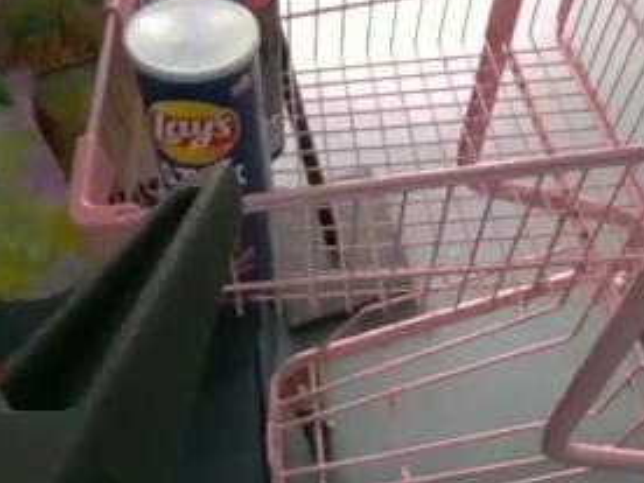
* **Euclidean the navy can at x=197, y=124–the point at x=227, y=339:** 27.3 inches
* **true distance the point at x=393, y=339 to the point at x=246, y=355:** 8.4 inches
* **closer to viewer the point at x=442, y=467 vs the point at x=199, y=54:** the point at x=199, y=54
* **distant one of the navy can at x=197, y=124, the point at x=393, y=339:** the point at x=393, y=339
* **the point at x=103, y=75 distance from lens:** 22.4 inches
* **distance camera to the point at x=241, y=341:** 43.7 inches
